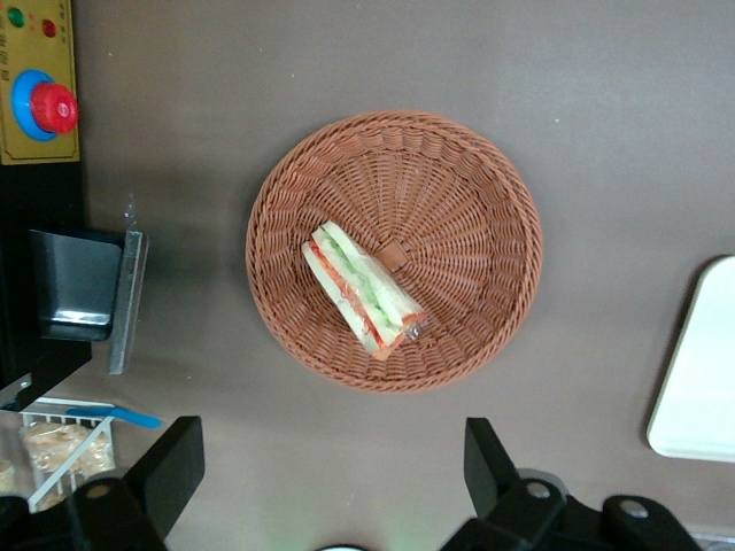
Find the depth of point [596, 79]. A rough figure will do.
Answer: approximately 435 mm
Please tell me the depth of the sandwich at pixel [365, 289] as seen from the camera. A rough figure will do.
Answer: approximately 416 mm
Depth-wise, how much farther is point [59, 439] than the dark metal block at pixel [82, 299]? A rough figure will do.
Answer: approximately 107 mm
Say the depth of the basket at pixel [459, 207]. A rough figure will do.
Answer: approximately 465 mm
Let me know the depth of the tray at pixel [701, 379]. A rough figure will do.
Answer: approximately 534 mm
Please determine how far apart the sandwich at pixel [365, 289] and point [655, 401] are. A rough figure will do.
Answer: approximately 409 mm
